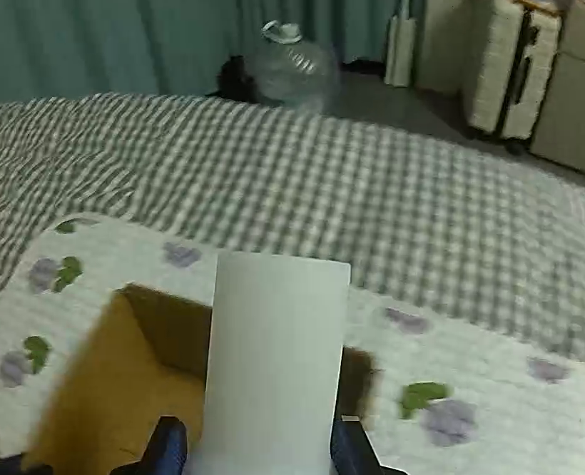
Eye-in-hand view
depth check: the spot at column 413, row 443 vs the spot at column 314, row 363, which is farther
spot at column 413, row 443
is the camera less than 6 inches away from the spot at column 406, row 445
No
camera to the spot at column 431, row 446 distance pls
Use inches. Leave out the unit.
13.1
Distance of the spot at column 413, row 443 relative to the spot at column 431, row 446 in inches? Leave out the unit.
0.6
Please report the distance between the lens and the spot at column 127, row 398. Use inches. Leave out the unit.
12.7
I need to know which is nearer the camera, the spot at column 215, row 442 or the spot at column 155, row 389.
spot at column 215, row 442
